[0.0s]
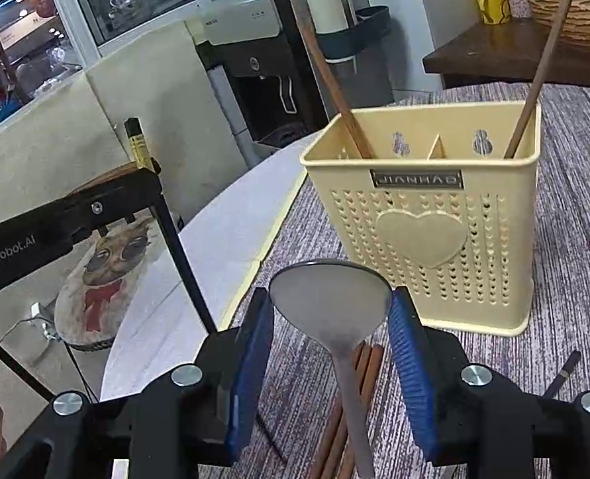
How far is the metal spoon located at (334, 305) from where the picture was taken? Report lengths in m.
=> 0.133 metres
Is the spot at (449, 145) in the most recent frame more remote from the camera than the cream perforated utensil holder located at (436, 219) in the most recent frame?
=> yes
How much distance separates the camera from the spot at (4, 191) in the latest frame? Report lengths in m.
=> 0.795 metres
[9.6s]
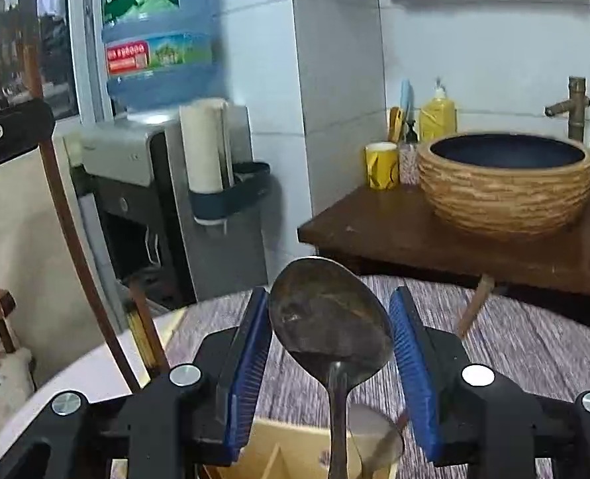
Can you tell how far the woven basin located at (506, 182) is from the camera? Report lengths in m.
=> 0.601 metres
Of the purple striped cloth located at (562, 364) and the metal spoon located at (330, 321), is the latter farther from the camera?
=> no
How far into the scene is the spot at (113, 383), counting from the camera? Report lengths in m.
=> 0.460 metres
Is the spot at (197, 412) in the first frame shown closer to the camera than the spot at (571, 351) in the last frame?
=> yes
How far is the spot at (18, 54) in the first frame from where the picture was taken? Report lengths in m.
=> 0.832 metres
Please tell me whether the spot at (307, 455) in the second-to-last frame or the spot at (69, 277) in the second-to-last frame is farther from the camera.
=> the spot at (69, 277) in the second-to-last frame
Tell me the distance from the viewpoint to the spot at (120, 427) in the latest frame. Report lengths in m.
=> 0.071 metres
